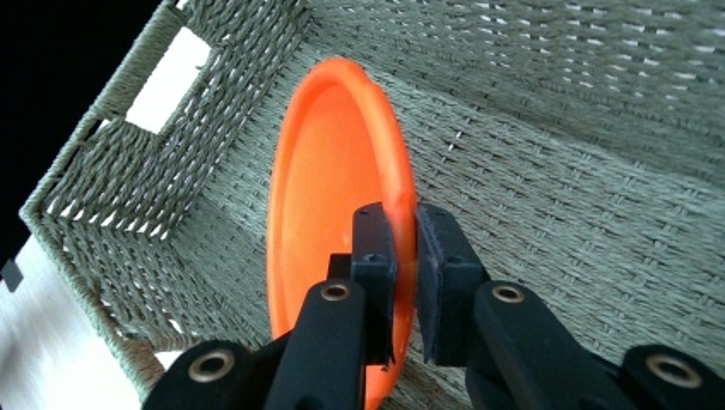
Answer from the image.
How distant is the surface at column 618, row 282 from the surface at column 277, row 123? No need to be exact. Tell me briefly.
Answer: 27 centimetres
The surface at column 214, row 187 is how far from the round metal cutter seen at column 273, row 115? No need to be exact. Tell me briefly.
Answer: I'd need a view that shows the round metal cutter, and this one doesn't.
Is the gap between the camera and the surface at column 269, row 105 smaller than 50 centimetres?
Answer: yes
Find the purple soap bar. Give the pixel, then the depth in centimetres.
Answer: There isn't a purple soap bar in this view.
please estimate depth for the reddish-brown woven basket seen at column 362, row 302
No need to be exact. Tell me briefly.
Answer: The camera can't see the reddish-brown woven basket from here.
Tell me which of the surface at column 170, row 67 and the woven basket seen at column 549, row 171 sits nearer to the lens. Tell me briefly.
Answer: The woven basket seen at column 549, row 171 is in front.
